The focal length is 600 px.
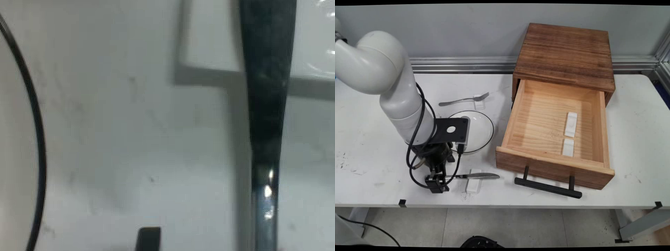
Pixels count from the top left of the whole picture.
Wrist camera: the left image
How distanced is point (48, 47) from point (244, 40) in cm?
6.7

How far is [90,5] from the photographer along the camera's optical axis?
0.21 metres

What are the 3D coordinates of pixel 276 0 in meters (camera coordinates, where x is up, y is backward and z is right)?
(0.039, -0.190, 0.034)

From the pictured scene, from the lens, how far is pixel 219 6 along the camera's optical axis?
19.6cm

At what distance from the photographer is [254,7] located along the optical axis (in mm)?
192

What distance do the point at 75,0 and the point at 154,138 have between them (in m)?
0.05

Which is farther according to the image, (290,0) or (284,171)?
(284,171)

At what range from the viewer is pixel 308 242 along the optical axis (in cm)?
21.7

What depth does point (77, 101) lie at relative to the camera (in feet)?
0.69

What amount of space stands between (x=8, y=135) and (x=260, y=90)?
0.09 m

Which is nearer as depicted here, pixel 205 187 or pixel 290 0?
pixel 290 0

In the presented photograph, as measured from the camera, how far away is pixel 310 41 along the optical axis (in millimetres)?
193

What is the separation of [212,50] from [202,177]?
46 millimetres

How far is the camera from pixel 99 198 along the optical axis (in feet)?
0.71

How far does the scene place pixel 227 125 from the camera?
8.35 inches

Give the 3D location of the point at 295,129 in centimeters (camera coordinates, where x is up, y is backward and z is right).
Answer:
(-0.1, -21.2, 4.5)

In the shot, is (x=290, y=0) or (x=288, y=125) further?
(x=288, y=125)
